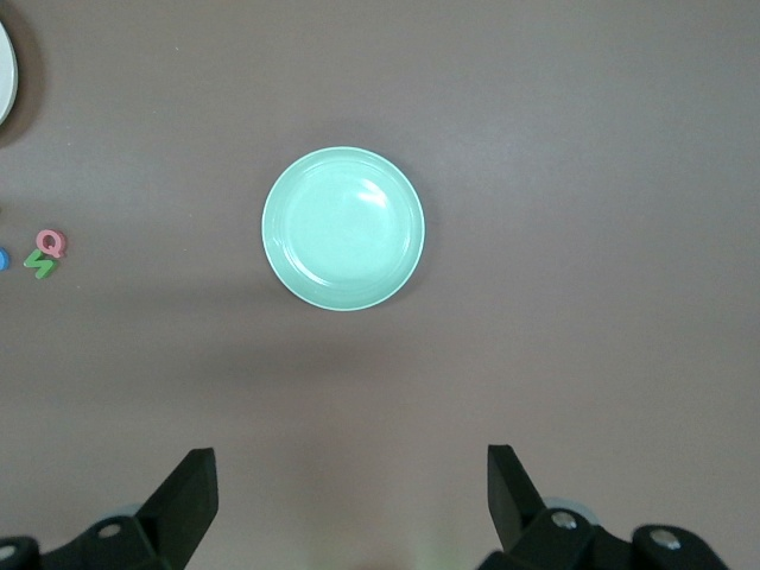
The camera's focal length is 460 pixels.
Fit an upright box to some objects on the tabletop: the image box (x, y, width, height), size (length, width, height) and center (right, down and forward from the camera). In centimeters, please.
turquoise plate: [262, 147, 162, 164]; [19.3, 19.3, 1.6]; [-4.4, -6.8, 57.2] cm

